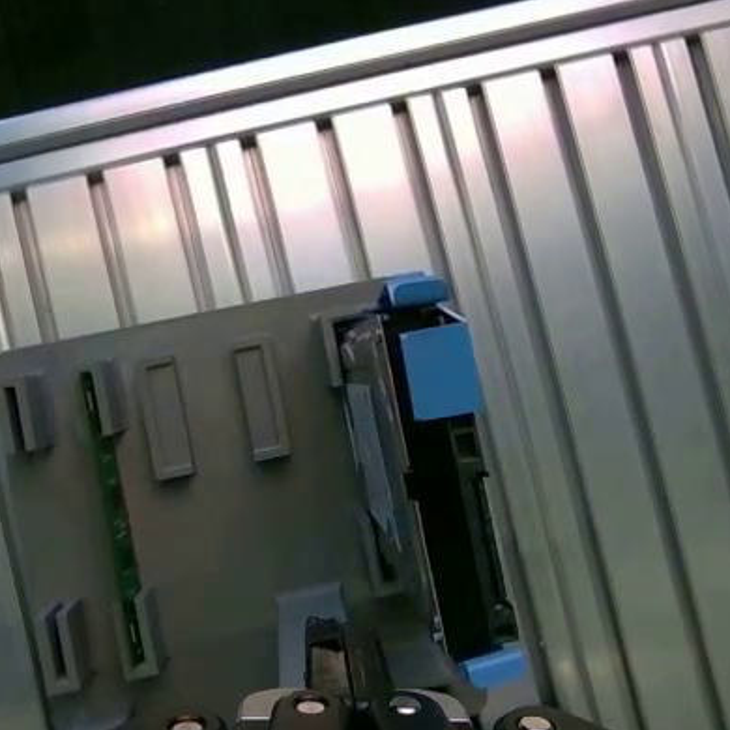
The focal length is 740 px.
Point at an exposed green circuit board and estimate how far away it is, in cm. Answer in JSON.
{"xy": [103, 444], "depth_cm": 34.3}
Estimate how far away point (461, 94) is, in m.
0.379
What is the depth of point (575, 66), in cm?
38.1
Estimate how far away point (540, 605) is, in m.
0.365
